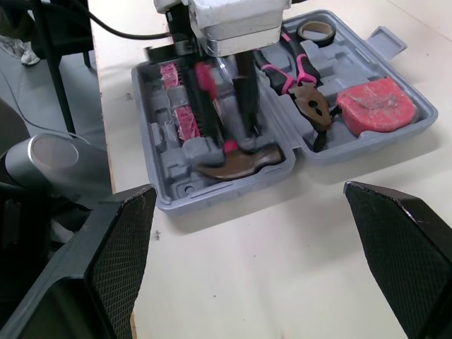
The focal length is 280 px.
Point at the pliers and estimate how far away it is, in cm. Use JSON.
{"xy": [310, 105], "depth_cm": 26.4}
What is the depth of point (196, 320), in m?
0.189
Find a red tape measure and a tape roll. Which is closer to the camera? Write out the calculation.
Red tape measure: at (375, 105), depth ≈ 24.1 cm
Tape roll: at (316, 29), depth ≈ 33.5 cm
Comparison: 24.1 < 33.5
Closer to the camera: red tape measure
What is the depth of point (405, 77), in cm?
28.4
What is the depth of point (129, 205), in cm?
7.6
